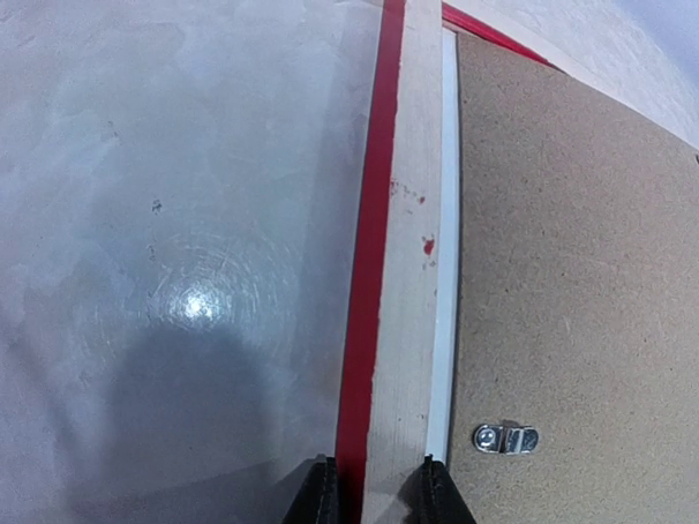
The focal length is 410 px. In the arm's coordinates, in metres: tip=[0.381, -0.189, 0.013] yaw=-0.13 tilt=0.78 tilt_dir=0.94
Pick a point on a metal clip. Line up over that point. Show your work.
Metal clip: pixel (493, 439)
Where the gripper would land: (375, 479)
Gap right in the picture ≈ 0.037 m
Gap up in the picture ≈ 0.006 m
Picture right, in the arm's axes = (cos(yaw), sin(yaw)) = (cos(-0.13), sin(-0.13)) = (0.992, -0.130)
Picture up, in the arm's axes = (-sin(yaw), cos(yaw)) = (0.130, 0.992)
Move = gap right * picture right + gap up * picture up = 0.037 * (0.992, -0.130) + 0.006 * (0.130, 0.992) = (0.037, 0.001) m
New position = tip + move = (0.381, -0.189) + (0.037, 0.001) = (0.418, -0.188) m
Length of the move = sqrt(0.037^2 + 0.001^2) = 0.037 m
Lined up already (within 0.02 m)? 0.037 >= 0.02, so no
